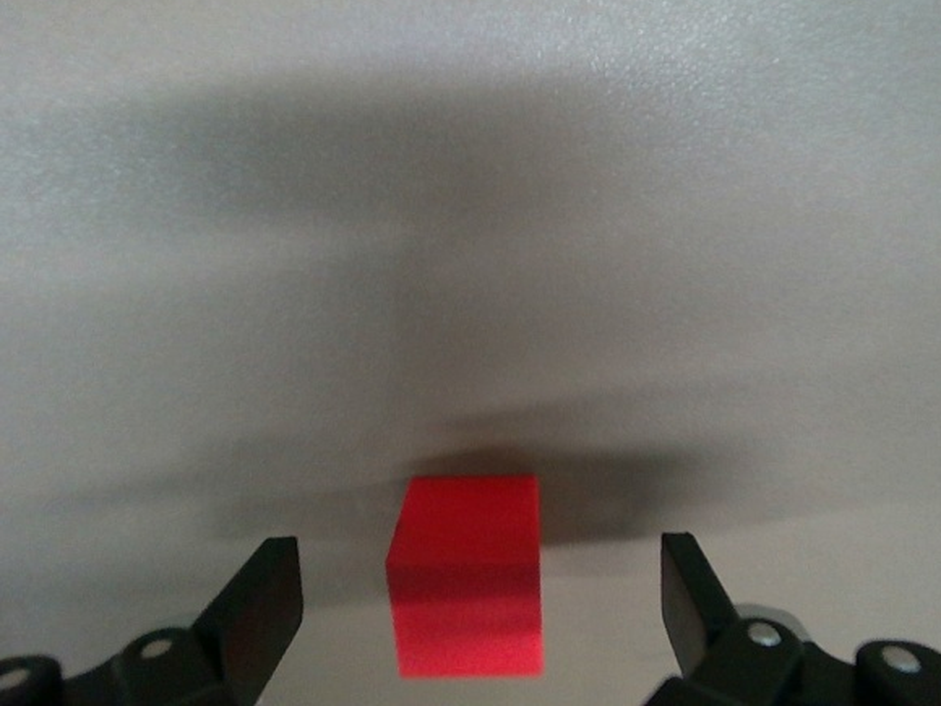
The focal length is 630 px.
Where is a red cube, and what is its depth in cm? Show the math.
Location: (463, 563)
Edges: (388, 579), (539, 574)
Size in pixels = sqrt((539 - 388)^2 + (579 - 574)^2) = 151 px
Physical size: about 3.5 cm
Depth = focal length * physical size / size in pixels = 630 * 3.5 / 151 = 14.6 cm
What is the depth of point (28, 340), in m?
0.160
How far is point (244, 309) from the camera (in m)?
0.157
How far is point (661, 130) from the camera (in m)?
0.143
